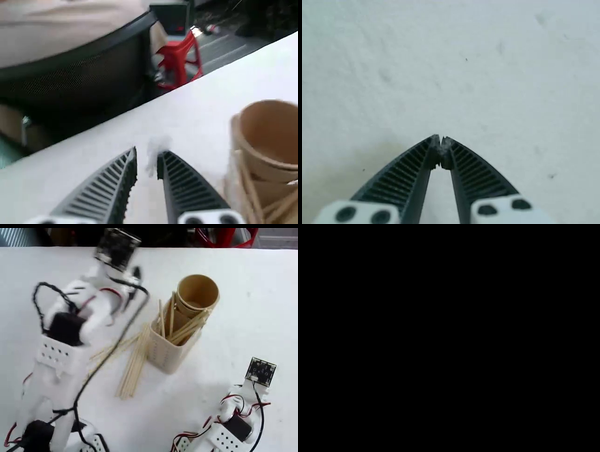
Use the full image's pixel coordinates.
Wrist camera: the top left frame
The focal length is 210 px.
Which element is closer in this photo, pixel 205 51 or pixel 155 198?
pixel 155 198

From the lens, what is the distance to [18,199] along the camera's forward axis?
0.397 meters

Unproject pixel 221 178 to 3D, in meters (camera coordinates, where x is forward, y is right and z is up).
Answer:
(0.374, 0.134, -0.121)

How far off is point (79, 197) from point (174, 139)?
35.2 centimetres

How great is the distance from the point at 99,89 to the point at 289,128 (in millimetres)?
379

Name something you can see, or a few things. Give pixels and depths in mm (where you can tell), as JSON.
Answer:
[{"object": "red stool", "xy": [179, 56]}, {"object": "cups", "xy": [268, 140], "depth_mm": 255}, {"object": "black chair", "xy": [84, 79], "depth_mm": 451}]

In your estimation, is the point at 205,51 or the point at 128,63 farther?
the point at 205,51

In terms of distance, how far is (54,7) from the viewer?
386 mm

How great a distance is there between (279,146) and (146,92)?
402 millimetres

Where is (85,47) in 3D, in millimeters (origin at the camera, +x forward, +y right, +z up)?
(412, -117, 122)

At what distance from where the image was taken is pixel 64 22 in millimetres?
397

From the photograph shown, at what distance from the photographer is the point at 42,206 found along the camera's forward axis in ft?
1.259

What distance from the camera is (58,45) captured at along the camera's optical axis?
1.315 ft

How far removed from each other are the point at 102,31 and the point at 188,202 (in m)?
0.405

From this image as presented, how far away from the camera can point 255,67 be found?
518 mm

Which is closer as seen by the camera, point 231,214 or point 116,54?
point 231,214

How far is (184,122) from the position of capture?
0.448 metres

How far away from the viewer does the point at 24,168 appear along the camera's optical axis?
17.02 inches
